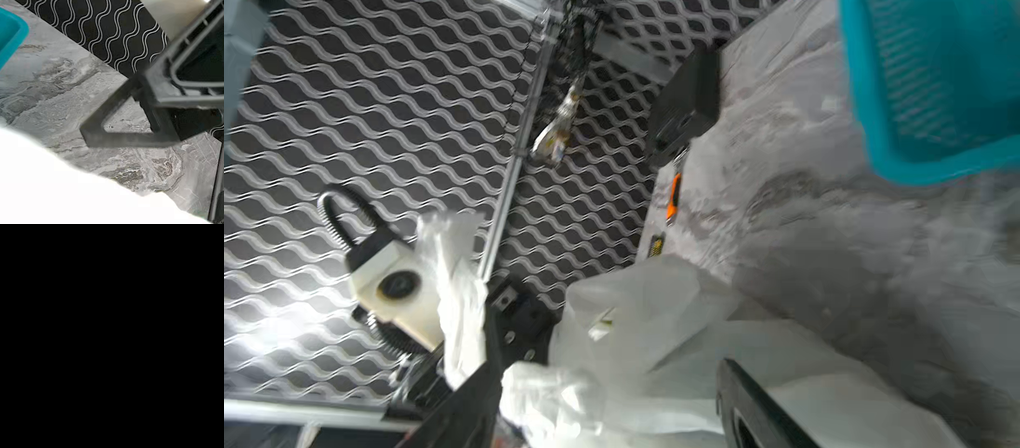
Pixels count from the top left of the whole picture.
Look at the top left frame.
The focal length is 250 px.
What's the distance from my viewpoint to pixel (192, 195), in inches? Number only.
19.4
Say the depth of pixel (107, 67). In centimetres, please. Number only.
67.4
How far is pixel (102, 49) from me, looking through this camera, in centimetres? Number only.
73.1
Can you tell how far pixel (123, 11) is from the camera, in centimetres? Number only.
64.8
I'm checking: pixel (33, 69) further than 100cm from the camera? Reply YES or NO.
NO
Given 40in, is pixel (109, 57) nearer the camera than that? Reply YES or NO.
YES
